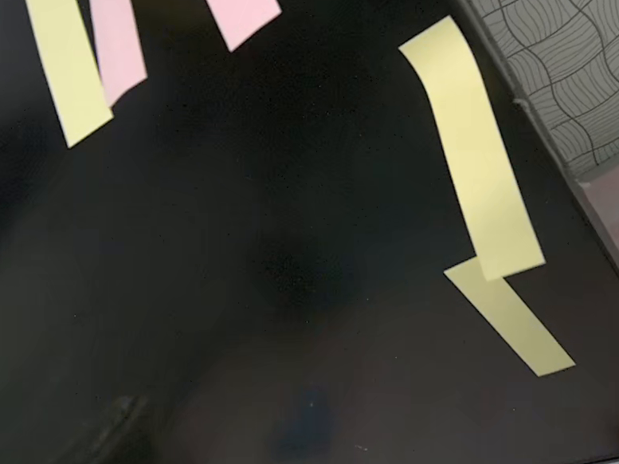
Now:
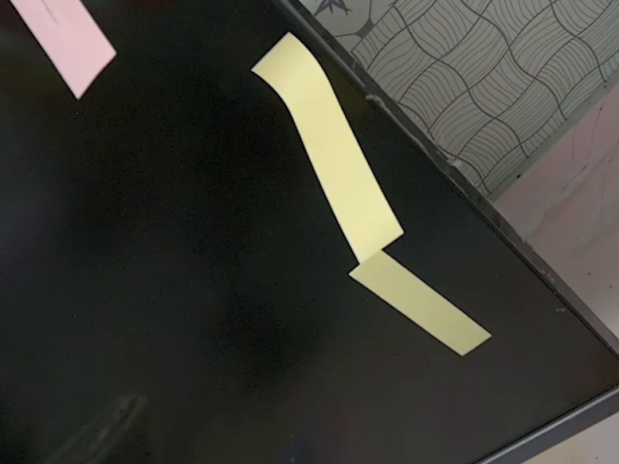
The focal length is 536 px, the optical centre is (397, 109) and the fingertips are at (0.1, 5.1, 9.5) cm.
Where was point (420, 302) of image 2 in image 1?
[512, 317]
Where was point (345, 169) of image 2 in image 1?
[486, 179]
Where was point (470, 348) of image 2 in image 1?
[549, 371]
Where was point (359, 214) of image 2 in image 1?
[497, 229]
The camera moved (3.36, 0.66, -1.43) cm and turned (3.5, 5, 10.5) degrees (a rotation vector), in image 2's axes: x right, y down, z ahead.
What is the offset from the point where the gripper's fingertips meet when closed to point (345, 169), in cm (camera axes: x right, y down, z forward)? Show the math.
Same point in image 1: (486, 179)
Lens distortion: small
With the camera's turn undone = (486, 179) rotated by (-3.5, -5, -10.5) degrees = (453, 198)
Parallax in x = 453 − 345 = 108 px
Pixels from centre = 453 − 397 = 56 px
Depth = (focal length × move right − pixels from centre × move ahead) / parallax = (536 × 3.36 − 56 × (-1.43)) / 108 = (1800.96 − (-80.08)) / 108 = 1881.04 / 108 = 17.4 cm
Right of the camera = (x − centre x) × depth / focal length = (345 − 397) × 17.4 / 536 = -1.7 cm
Down from the camera = (y − centre y) × depth / focal length = (169 − 109) × 17.4 / 536 = 1.9 cm
Offset = (right, down, depth) − fingertips = (-1.7, 1.9, 17.4) − (0.1, 5.1, 9.5) = (-1.8, -3.2, 7.9) cm
Is that point where the fingertips would close? no
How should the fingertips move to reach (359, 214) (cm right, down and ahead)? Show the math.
Same point in image 1: (497, 229)
Lens distortion: small
With the camera's turn undone = (497, 229) rotated by (-3.5, -5, -10.5) degrees = (474, 246)
Parallax in x = 474 − 359 = 115 px
Pixels from centre = 474 − 397 = 77 px
Depth = (focal length × move right − pixels from centre × move ahead) / parallax = (536 × 3.36 − 77 × (-1.43)) / 115 = (1800.96 − (-110.11)) / 115 = 1911.07 / 115 = 16.6 cm
Right of the camera ≈ -1.2 cm
Down from the camera ≈ 3.0 cm
Offset = (right, down, depth) − fingertips = (-1.2, 3.0, 16.6) − (0.1, 5.1, 9.5) = (-1.3, -2.1, 7.1) cm
Is that point where the fingertips would close? no
